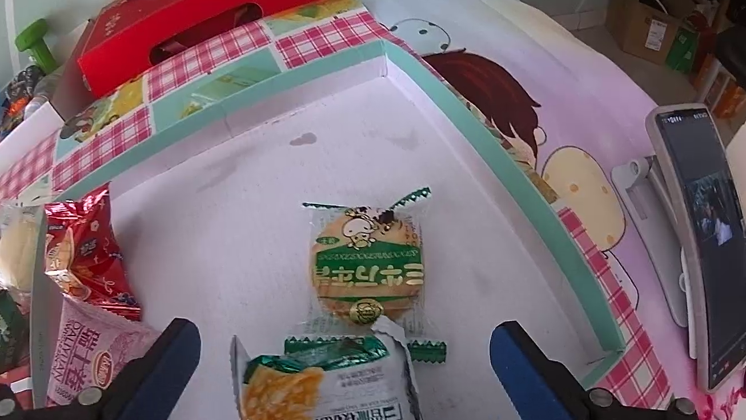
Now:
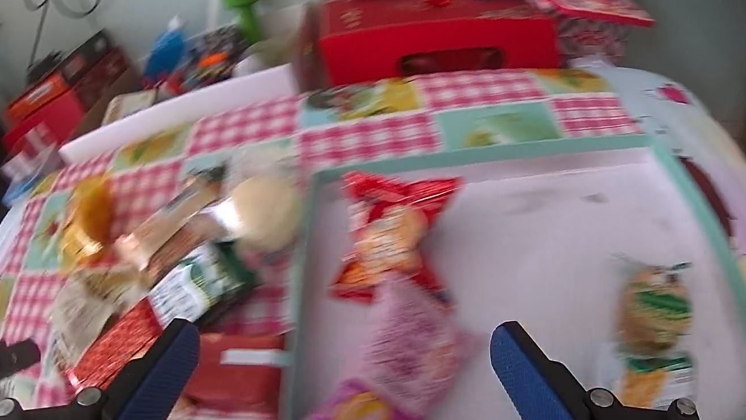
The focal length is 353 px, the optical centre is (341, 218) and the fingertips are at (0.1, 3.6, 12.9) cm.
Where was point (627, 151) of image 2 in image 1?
[356, 67]
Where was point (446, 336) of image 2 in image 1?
[102, 344]
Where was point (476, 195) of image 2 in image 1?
[175, 179]
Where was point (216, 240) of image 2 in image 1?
out of view
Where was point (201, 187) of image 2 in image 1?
out of view
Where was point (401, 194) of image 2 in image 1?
[76, 214]
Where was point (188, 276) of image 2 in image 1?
out of view
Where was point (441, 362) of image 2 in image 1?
[99, 370]
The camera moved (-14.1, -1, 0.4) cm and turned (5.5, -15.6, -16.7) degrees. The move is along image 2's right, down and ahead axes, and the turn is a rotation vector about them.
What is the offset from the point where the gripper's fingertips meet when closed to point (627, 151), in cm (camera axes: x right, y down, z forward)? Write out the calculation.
Same point in image 1: (356, 67)
Lens distortion: too large to triangulate
Depth by eye ~ 21.6 cm
Right of the camera ~ 23.6 cm
Down from the camera ~ -5.6 cm
From the fingertips = (right, down, depth) - fingertips = (23.6, -5.6, 21.6) - (0.1, 3.6, 12.9) = (23.5, -9.2, 8.7) cm
Would the fingertips close on that exact spot? no
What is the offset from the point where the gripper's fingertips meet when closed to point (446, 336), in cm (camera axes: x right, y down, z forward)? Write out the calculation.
Same point in image 1: (102, 344)
Lens distortion: too large to triangulate
Depth by eye ~ 15.4 cm
Right of the camera ~ 4.9 cm
Down from the camera ~ 5.5 cm
From the fingertips = (right, down, depth) - fingertips = (4.9, 5.5, 15.4) - (0.1, 3.6, 12.9) = (4.8, 1.9, 2.5) cm
Would the fingertips close on that exact spot? no
